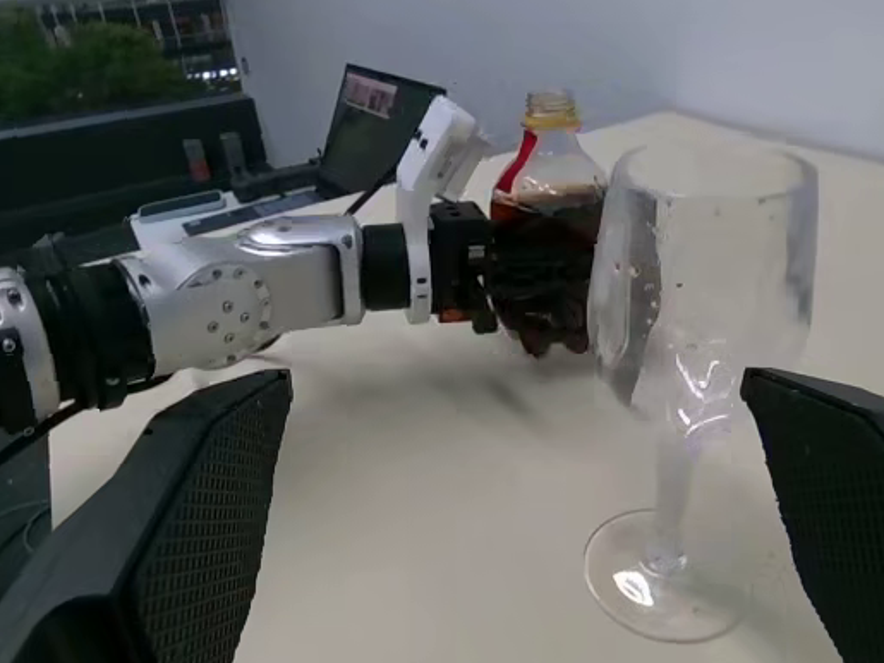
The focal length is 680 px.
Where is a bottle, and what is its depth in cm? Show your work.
Pixel: (548, 217)
Edge pixels: (530, 352), (559, 92)
Size in the image = sqrt((559 - 530)**2 + (352 - 92)**2) = 262 px
Physical size ~ 14.9 cm
Distance from the camera = focal length * physical size / size in the image = 680 * 14.9 / 262 = 38.7 cm
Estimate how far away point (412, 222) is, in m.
0.347
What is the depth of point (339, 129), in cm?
103.0
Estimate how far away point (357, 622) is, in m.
0.274
